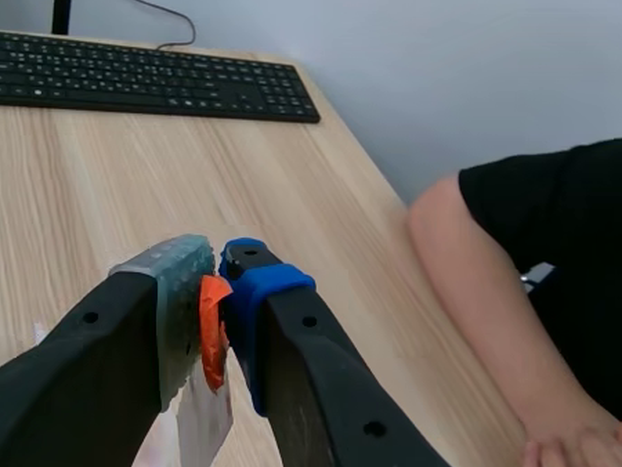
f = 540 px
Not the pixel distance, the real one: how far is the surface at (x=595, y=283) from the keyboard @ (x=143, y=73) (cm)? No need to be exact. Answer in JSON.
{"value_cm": 55}
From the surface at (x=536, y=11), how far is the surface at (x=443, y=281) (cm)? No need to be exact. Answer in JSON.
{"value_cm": 39}
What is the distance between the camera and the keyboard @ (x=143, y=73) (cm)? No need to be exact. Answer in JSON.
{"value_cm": 64}
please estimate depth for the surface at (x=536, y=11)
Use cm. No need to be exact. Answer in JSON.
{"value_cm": 70}
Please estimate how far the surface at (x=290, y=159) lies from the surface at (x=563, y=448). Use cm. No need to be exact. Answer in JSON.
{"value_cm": 41}
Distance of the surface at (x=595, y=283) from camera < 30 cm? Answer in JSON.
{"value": false}
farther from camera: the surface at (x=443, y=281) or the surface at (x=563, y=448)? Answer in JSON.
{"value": "surface at (x=443, y=281)"}
